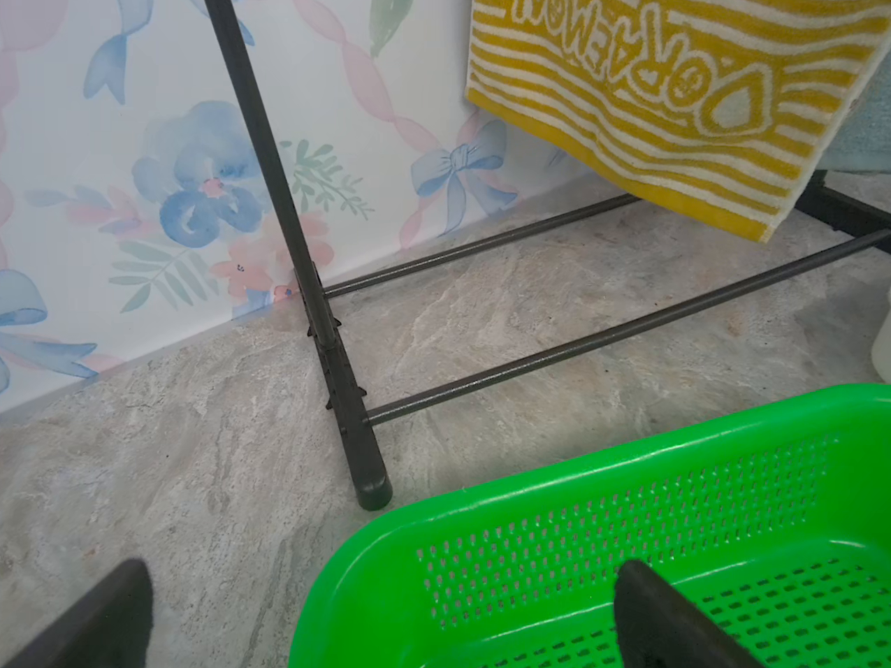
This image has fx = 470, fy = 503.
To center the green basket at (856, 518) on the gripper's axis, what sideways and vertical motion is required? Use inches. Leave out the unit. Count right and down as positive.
(10.8, 5.5)
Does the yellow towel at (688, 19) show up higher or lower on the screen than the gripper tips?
higher
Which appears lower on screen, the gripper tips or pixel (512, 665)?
pixel (512, 665)
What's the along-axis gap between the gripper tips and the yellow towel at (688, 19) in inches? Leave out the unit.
11.4
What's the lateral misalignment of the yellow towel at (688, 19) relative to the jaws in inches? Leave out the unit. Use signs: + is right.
7.6
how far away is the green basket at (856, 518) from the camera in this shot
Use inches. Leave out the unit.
10.9
